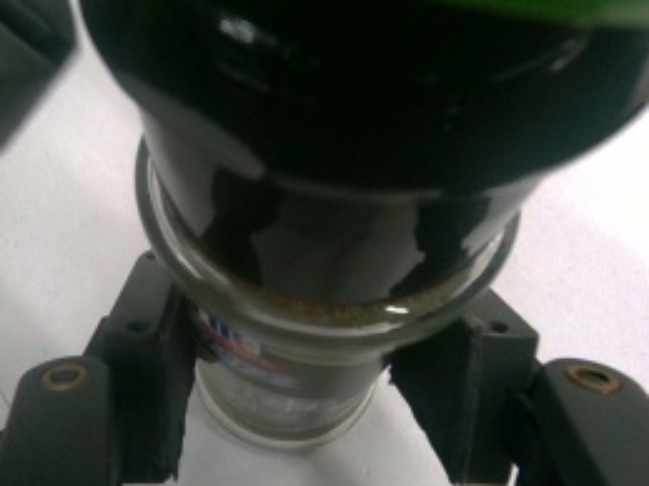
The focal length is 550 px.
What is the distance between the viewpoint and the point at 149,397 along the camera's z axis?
0.066 metres

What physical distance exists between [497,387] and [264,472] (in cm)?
6.4

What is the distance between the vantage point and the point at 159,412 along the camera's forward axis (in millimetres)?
66

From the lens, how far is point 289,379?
0.203ft

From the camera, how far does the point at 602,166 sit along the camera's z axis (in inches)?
6.72

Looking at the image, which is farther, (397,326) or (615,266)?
(615,266)

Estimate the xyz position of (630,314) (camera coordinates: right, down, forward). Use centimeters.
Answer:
(7.6, 1.8, 14.8)

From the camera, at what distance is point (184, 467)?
0.375 feet

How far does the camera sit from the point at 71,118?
0.155m

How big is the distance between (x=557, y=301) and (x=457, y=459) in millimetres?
83

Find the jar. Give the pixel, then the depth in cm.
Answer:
[284,374], 6.0 cm

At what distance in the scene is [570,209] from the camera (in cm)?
16.2

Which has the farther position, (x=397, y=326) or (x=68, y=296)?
(x=68, y=296)

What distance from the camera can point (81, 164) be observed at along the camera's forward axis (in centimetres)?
14.8

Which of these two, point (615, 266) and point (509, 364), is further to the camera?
point (615, 266)

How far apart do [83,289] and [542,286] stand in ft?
0.384

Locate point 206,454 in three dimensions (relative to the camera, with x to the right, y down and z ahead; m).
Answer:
(-0.026, 0.047, 0.116)
